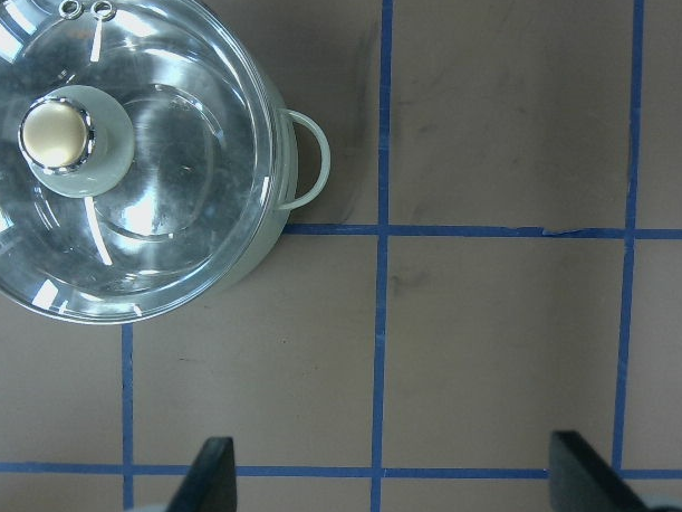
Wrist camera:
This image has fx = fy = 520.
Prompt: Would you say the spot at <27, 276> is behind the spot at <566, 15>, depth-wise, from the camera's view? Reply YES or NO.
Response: NO.

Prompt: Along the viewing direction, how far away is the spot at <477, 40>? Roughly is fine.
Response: 474 millimetres, roughly.

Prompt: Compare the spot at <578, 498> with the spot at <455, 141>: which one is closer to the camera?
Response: The spot at <578, 498> is closest.

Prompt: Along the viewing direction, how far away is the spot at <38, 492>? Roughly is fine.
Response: Roughly 515 millimetres.

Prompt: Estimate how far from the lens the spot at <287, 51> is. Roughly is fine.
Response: Maybe 478 millimetres.

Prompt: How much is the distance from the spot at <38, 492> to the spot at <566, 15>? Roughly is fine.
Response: approx 684 millimetres

